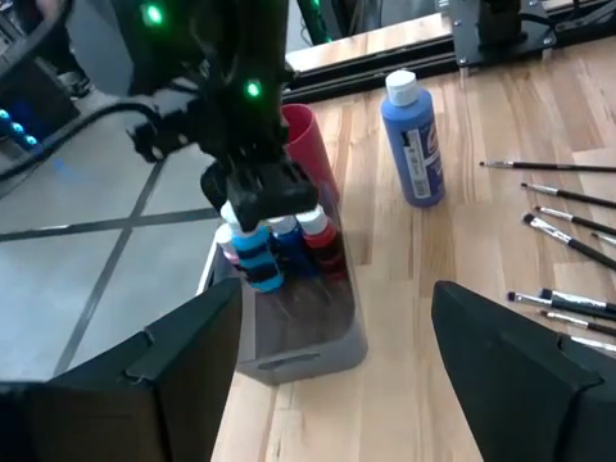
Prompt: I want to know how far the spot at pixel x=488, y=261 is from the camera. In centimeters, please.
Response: 42.6 centimeters.

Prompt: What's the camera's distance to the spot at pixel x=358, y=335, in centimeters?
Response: 37.5 centimeters.

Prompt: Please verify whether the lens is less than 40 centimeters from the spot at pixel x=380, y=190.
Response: No.

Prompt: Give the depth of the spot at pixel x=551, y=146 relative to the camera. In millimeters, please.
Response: 485 millimeters.

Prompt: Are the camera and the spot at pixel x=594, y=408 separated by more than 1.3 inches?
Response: Yes.

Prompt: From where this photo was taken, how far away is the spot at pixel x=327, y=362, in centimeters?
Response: 38.2 centimeters.

